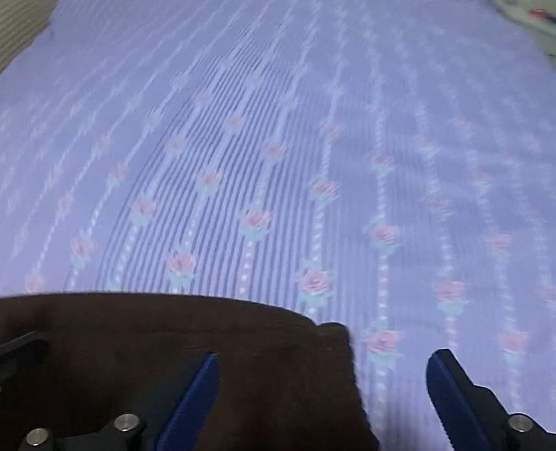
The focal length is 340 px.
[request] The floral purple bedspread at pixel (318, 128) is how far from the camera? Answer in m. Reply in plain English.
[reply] The range from the camera to the floral purple bedspread at pixel (318, 128) is 0.354 metres.
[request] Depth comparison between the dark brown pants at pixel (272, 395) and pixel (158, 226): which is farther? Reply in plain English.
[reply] Between the dark brown pants at pixel (272, 395) and pixel (158, 226), the one lying at greater depth is pixel (158, 226).
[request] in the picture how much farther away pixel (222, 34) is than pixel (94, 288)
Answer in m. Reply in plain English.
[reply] With pixel (94, 288) set to zero depth, pixel (222, 34) sits at 0.276 metres.
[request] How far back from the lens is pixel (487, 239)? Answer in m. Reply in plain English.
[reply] The distance between the lens and pixel (487, 239) is 0.259 metres.
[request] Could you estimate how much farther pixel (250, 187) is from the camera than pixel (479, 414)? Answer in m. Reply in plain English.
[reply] The depth of pixel (250, 187) exceeds that of pixel (479, 414) by 0.235 metres.
